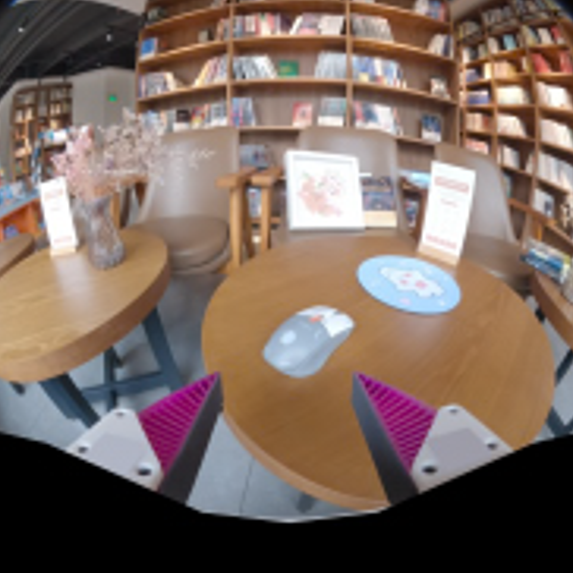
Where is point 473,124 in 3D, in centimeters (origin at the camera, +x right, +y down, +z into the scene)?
(245.9, -208.5, 247.4)

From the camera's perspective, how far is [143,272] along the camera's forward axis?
0.485m

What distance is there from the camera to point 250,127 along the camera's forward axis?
1.774 meters

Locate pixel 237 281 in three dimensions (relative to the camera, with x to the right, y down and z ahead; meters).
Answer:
(-0.084, -0.008, 0.473)

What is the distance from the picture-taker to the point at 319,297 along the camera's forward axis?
1.418ft

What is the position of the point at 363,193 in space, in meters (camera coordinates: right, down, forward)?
(0.306, -0.366, 1.020)

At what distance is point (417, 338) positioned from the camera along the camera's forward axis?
0.346 metres

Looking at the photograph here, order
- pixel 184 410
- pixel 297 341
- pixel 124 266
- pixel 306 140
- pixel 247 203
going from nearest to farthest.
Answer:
pixel 184 410 < pixel 297 341 < pixel 124 266 < pixel 306 140 < pixel 247 203

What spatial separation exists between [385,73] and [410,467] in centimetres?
215.8

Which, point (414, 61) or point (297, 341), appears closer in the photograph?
point (297, 341)

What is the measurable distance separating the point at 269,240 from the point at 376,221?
41.9 cm

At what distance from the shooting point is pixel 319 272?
0.504 m

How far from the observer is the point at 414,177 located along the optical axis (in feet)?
2.625

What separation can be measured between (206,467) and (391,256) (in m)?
0.725

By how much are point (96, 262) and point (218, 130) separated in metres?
0.901

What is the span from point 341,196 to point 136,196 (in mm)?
1146

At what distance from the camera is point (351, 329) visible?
34.7 centimetres

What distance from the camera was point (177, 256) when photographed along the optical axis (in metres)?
0.818

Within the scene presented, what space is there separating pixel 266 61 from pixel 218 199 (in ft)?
4.248

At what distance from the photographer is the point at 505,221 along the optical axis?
101.2 centimetres

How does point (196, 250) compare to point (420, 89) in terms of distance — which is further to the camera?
point (420, 89)

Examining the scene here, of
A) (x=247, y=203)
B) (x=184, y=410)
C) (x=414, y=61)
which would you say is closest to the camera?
(x=184, y=410)

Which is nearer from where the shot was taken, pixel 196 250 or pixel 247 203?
pixel 196 250
